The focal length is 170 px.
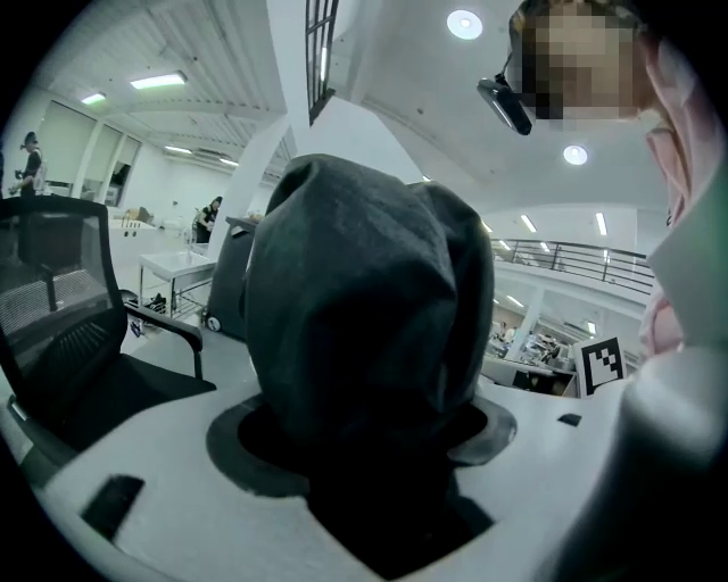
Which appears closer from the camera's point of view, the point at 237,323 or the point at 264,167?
the point at 237,323

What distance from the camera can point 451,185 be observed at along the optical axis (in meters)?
6.554

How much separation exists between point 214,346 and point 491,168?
819.2 centimetres

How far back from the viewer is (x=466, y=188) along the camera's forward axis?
20.204 feet

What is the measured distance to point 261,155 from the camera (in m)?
1.396

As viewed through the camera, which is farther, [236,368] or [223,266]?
[223,266]

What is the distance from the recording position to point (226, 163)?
126.81 inches

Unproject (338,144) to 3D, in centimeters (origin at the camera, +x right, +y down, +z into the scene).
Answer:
(-41.2, -240.1, 233.0)

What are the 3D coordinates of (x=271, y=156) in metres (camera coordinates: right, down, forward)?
(-1.070, -1.555, 1.556)

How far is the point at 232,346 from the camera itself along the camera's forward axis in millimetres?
1224

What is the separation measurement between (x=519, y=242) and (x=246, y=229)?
7469 millimetres

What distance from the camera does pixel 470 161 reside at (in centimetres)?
478.9

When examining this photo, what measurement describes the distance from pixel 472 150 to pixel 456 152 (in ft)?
2.045

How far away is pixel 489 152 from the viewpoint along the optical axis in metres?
3.954

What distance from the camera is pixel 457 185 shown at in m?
6.327

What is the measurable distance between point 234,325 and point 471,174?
27.126 feet

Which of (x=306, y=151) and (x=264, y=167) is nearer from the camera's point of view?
(x=264, y=167)
